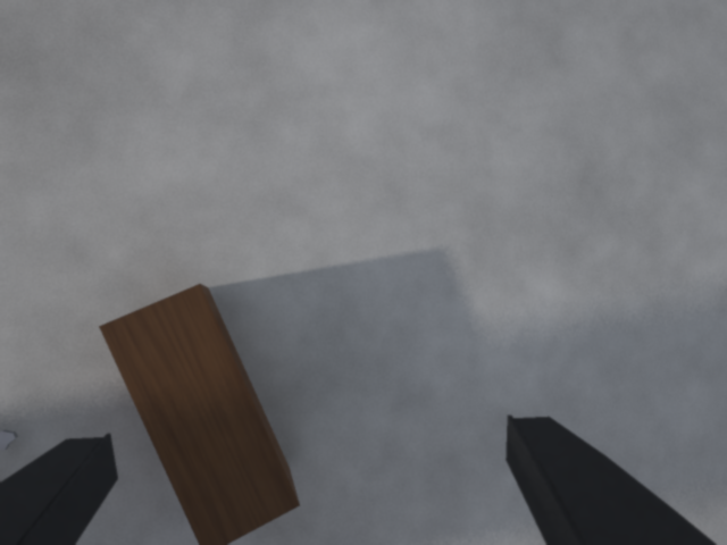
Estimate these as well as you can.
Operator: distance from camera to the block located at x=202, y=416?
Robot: 18.7cm
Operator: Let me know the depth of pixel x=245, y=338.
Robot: 23.6cm
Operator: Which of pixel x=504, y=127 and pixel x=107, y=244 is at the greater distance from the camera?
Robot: pixel x=504, y=127
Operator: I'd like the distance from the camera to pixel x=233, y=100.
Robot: 24.0cm
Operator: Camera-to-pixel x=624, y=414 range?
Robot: 27.1cm
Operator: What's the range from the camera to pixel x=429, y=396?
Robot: 25.1cm
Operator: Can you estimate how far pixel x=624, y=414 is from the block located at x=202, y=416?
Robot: 20.2cm
